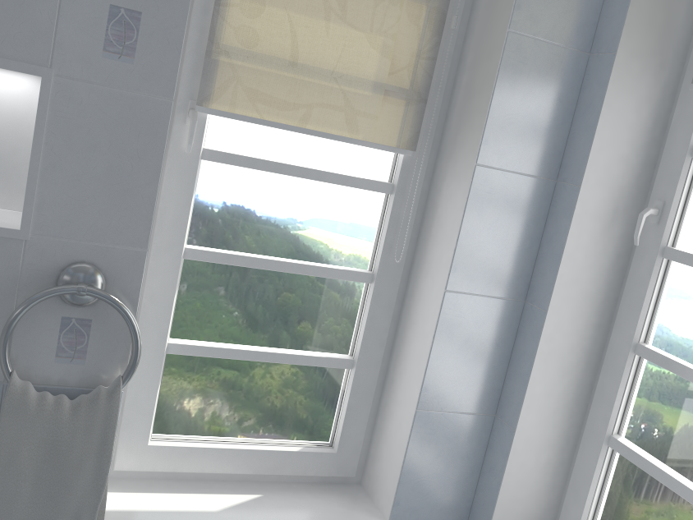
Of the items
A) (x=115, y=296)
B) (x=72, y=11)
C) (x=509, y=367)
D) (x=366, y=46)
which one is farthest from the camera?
(x=509, y=367)

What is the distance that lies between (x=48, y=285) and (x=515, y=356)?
1206 millimetres

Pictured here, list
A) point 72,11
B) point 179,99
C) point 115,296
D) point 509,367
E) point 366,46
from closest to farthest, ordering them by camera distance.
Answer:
point 72,11
point 115,296
point 179,99
point 366,46
point 509,367

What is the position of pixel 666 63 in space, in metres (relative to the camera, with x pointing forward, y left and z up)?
(1.85, -0.81, 0.49)

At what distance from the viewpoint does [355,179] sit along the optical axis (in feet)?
6.39

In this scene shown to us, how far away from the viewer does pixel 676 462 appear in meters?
1.73

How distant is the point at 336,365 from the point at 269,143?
655 millimetres

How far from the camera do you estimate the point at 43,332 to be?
1.57 m

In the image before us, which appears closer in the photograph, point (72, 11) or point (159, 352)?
point (72, 11)

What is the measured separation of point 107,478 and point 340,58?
114cm

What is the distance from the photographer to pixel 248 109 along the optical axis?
1.78 meters

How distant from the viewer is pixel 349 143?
1888mm

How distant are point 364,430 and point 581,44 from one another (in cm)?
121

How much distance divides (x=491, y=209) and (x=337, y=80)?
1.69ft

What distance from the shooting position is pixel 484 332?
1.97 meters

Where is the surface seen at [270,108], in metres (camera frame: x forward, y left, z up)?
(1.80, 0.19, 0.37)

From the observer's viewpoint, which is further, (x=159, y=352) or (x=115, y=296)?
(x=159, y=352)

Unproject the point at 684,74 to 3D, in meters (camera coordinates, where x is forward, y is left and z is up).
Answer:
(1.86, -0.86, 0.47)

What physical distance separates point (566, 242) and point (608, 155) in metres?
0.24

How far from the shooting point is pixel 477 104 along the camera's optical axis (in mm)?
1864

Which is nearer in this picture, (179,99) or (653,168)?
(179,99)

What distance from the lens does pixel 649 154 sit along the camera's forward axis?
1.90m

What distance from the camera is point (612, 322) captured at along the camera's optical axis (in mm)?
1981
